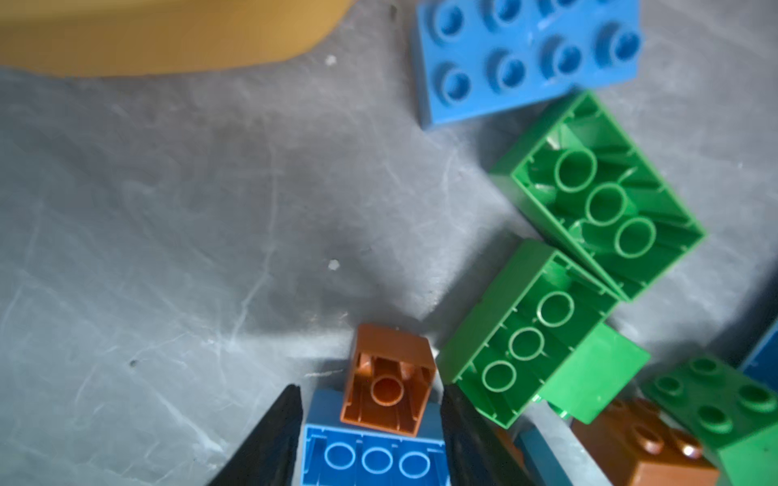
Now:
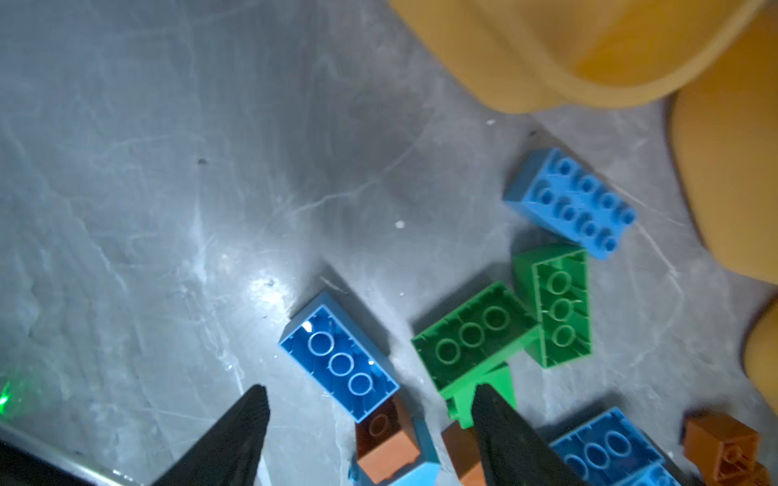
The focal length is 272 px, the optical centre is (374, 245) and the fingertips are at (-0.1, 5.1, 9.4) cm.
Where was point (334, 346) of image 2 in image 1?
[355, 450]
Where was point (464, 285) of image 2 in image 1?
[463, 263]
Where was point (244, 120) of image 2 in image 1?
[127, 302]
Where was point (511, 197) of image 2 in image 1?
[427, 120]
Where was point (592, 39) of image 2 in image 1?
out of view
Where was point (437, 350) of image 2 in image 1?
[485, 380]
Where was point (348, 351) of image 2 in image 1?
[372, 445]
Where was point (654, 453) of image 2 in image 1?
out of view
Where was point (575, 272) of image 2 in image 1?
[597, 133]
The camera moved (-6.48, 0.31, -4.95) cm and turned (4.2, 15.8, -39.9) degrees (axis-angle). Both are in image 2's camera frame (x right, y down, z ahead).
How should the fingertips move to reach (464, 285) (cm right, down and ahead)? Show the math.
Same point in image 1: (463, 263)
Lens distortion: small
With the camera's turn undone = (463, 263) rotated by (-4.2, -15.8, 39.9) degrees = (354, 308)
Parallax in x = 354 - 464 = -110 px
Pixels from centre = 354 - 374 = -20 px
Depth = (focal length × move right - pixels from centre × move ahead) / parallax = (272 × (-6.48) - (-20) × (-4.95)) / (-110) = (-1762.56 - 99) / (-110) = -1861.56 / (-110) = 16.9 cm
Right of the camera ≈ 5.6 cm
Down from the camera ≈ 2.3 cm
Offset = (right, down, depth) - fingertips = (5.6, 2.3, 16.9) - (-0.1, 5.1, 9.4) = (5.7, -2.8, 7.5) cm
Between the fingers? no
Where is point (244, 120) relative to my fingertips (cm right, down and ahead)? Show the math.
Same point in image 1: (127, 302)
Lens distortion: small
With the camera's turn undone = (127, 302) rotated by (-4.2, -15.8, 39.9) degrees = (-29, 77)
Parallax in x = -29 - 244 = -273 px
Pixels from centre = -29 - 374 = -403 px
Depth = (focal length × move right - pixels from centre × move ahead) / parallax = (272 × (-6.48) - (-403) × (-4.95)) / (-273) = (-1762.56 - 1994.85) / (-273) = -3757.41 / (-273) = 13.8 cm
Right of the camera ≈ -6.5 cm
Down from the camera ≈ -5.9 cm
Offset = (right, down, depth) - fingertips = (-6.5, -5.9, 13.8) - (-0.1, 5.1, 9.4) = (-6.4, -11.0, 4.4) cm
Between the fingers? no
